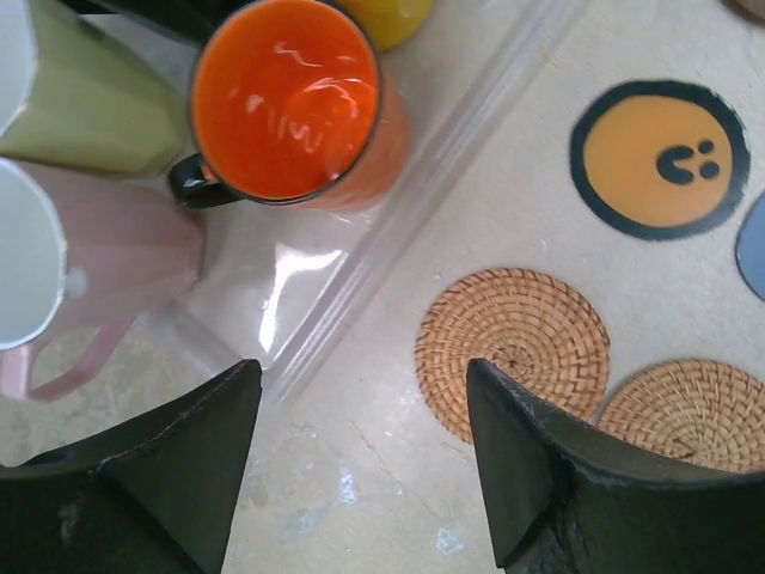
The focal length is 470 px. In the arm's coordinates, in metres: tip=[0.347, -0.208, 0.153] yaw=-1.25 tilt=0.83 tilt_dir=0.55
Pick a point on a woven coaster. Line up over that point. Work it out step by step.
Woven coaster: at (521, 319)
Spot straight below the gripper: (424, 327)
Offset right in the image ≈ 0.055 m
Offset up in the image ≈ 0.006 m
Image right, in the arm's axes = (cos(yaw), sin(yaw)) = (cos(-1.25), sin(-1.25)) = (0.315, -0.949)
Image up, in the arm's axes = (-sin(yaw), cos(yaw)) = (0.949, 0.315)
Move = offset right × image right + offset up × image up = 0.055 × (0.315, -0.949) + 0.006 × (0.949, 0.315) = (0.023, -0.050) m
New position = tip + move = (0.347, -0.208) + (0.023, -0.050) = (0.370, -0.258) m
Distance to move = √(0.023² + (-0.050)²) = 0.055 m
Lined up before moving (within 0.02 m)? 0.055 ≥ 0.02, so no
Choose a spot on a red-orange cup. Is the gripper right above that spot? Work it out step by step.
Red-orange cup: at (299, 116)
Spot straight below the gripper: (424, 327)
Offset right in the image ≈ -0.067 m
Offset up in the image ≈ 0.119 m
Image right, in the arm's axes = (cos(yaw), sin(yaw)) = (cos(-1.25), sin(-1.25)) = (0.315, -0.949)
Image up, in the arm's axes = (-sin(yaw), cos(yaw)) = (0.949, 0.315)
Move = offset right × image right + offset up × image up = -0.067 × (0.315, -0.949) + 0.119 × (0.949, 0.315) = (0.092, 0.101) m
New position = tip + move = (0.347, -0.208) + (0.092, 0.101) = (0.439, -0.107) m
Distance to move = √(0.092² + 0.101²) = 0.137 m
Lined up (within 0.02 m)? 0.137 ≥ 0.02, so no
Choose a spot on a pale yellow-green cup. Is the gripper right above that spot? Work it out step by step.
Pale yellow-green cup: at (84, 104)
Spot straight below the gripper: (424, 327)
Offset right in the image ≈ -0.141 m
Offset up in the image ≈ 0.108 m
Image right, in the arm's axes = (cos(yaw), sin(yaw)) = (cos(-1.25), sin(-1.25)) = (0.315, -0.949)
Image up, in the arm's axes = (-sin(yaw), cos(yaw)) = (0.949, 0.315)
Move = offset right × image right + offset up × image up = -0.141 × (0.315, -0.949) + 0.108 × (0.949, 0.315) = (0.058, 0.168) m
New position = tip + move = (0.347, -0.208) + (0.058, 0.168) = (0.405, -0.040) m
Distance to move = √(0.058² + 0.168²) = 0.178 m
Lined up (within 0.02 m)? 0.178 ≥ 0.02, so no
